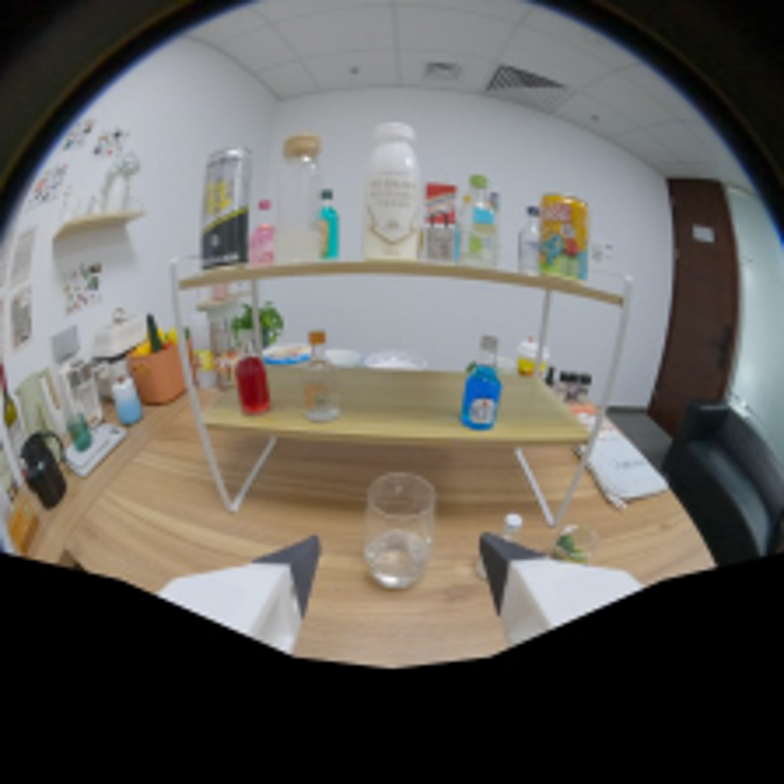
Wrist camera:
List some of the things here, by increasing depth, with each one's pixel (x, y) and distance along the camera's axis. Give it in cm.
1. black beverage can: [229, 173]; 21.2 cm
2. yellow beverage can: [561, 218]; 22.7 cm
3. glass jar with lid: [299, 187]; 23.0 cm
4. white bottle: [393, 204]; 23.1 cm
5. small clear bottle: [481, 243]; 24.7 cm
6. white bottle: [509, 530]; 27.6 cm
7. clear drinking glass: [575, 544]; 30.4 cm
8. blue liquid bottle: [481, 404]; 31.1 cm
9. small clear bottle: [320, 386]; 31.2 cm
10. clear drinking glass: [400, 509]; 31.4 cm
11. red liquid bottle: [250, 376]; 31.6 cm
12. white bottle: [530, 236]; 32.3 cm
13. teal bottle: [330, 222]; 33.8 cm
14. two-tier wooden shelf rack: [376, 404]; 37.8 cm

